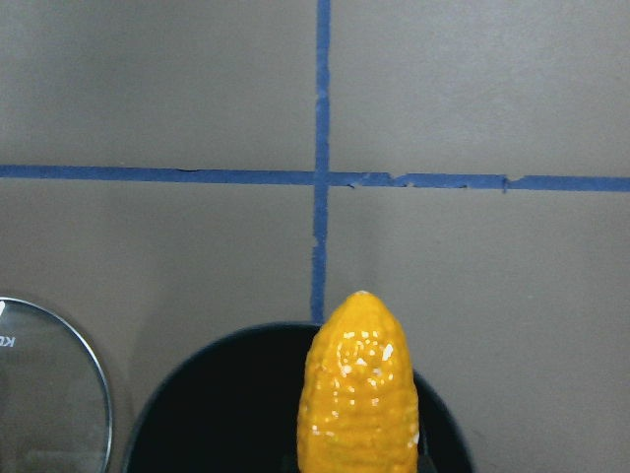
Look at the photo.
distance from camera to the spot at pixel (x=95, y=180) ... 33.1cm
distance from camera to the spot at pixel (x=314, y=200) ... 31.8cm
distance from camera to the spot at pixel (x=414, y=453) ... 16.8cm
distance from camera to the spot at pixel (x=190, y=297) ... 31.8cm
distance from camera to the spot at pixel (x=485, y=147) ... 31.4cm
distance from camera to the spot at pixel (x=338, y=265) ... 31.2cm
